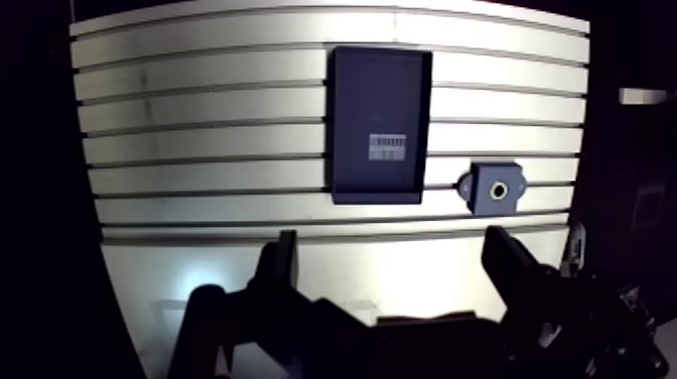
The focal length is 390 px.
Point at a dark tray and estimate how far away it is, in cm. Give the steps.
Position in the image: (378, 121)
Opposite edges: (375, 204), (379, 48)
Apparent size = sqrt((379 - 375)**2 + (204 - 48)**2) = 156 px
Actual size ~ 20.9 cm
Distance = focal length * actual size / apparent size = 390 * 20.9 / 156 = 52.2 cm
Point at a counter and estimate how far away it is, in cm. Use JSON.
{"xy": [201, 131], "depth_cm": 51.0}
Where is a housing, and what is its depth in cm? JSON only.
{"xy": [495, 188], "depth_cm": 54.0}
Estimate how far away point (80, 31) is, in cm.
44.8
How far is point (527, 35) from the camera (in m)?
0.473
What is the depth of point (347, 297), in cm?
60.6
